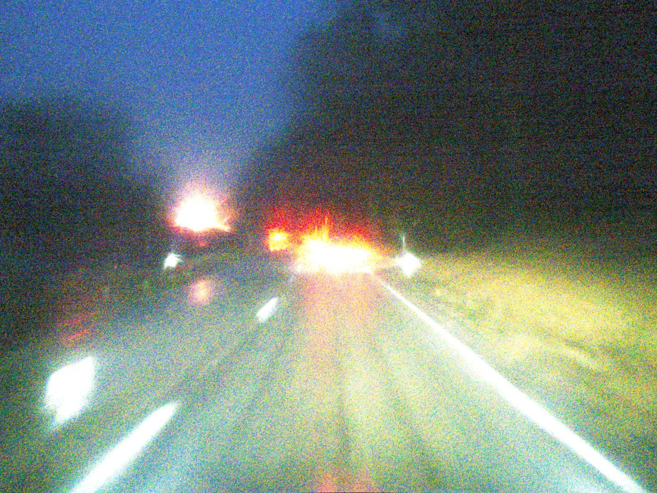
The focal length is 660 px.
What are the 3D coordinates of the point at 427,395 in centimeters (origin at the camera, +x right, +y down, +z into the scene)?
(102, 146, 679)

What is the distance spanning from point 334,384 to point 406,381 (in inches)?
31.8

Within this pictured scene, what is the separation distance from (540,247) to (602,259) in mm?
5401

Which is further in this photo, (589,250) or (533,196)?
(533,196)

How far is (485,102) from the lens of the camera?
24212mm

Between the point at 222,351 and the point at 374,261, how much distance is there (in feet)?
57.1

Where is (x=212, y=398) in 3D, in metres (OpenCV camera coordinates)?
(-1.13, 1.42, 6.54)

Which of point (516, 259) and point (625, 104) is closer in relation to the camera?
point (625, 104)

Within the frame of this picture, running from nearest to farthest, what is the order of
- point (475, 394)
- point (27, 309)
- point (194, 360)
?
point (27, 309)
point (475, 394)
point (194, 360)

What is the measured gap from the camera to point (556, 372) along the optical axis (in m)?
7.16

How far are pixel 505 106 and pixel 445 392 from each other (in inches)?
736

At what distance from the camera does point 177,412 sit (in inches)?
241

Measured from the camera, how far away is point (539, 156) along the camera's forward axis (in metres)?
22.1

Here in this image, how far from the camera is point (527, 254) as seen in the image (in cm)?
1791

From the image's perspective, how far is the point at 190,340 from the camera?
32.4ft

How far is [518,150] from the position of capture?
77.0ft

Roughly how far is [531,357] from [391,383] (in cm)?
207

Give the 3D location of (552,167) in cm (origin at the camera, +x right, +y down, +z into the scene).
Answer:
(744, -250, 2180)

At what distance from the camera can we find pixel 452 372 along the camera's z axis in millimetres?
8212

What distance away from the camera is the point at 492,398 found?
6738 millimetres

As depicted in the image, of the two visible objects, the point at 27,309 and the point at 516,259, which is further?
the point at 516,259

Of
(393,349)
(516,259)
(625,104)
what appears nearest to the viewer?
(393,349)

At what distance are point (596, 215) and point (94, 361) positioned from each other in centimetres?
1417
